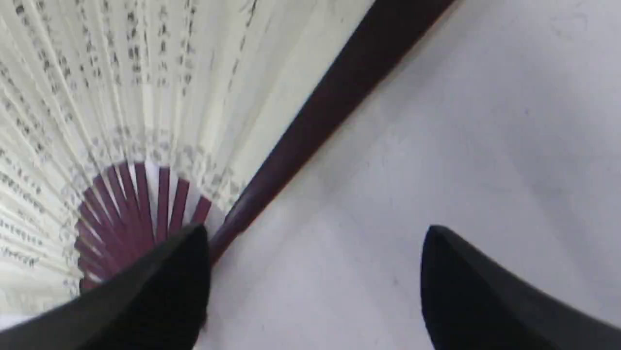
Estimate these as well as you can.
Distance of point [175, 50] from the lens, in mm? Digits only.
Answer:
249
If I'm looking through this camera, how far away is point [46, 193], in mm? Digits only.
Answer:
368
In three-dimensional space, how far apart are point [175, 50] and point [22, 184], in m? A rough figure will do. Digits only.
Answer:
0.24
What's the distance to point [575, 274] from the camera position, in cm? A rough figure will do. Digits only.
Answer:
16
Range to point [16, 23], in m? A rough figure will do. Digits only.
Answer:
0.34
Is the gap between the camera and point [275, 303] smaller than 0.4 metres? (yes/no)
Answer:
Yes
